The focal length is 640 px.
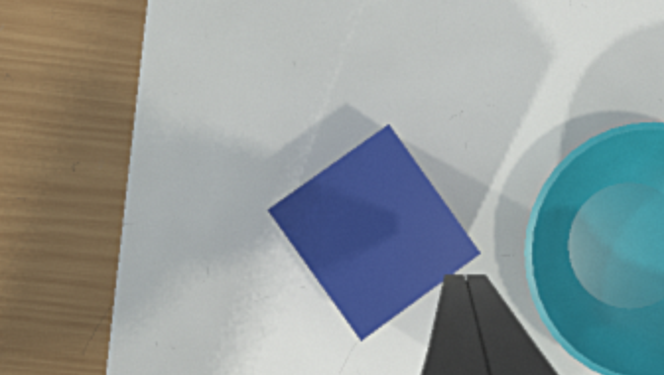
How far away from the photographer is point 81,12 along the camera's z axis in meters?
0.304

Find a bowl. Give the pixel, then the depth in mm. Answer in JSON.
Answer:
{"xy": [653, 253], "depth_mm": 276}

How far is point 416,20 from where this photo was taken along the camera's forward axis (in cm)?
28.8

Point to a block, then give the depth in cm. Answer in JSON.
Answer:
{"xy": [373, 231], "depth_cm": 23.8}

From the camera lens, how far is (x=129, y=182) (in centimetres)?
30.3

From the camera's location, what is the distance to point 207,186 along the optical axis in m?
0.300

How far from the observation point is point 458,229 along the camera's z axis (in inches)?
9.26

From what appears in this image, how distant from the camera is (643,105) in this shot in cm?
27.8

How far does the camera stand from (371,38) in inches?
11.42
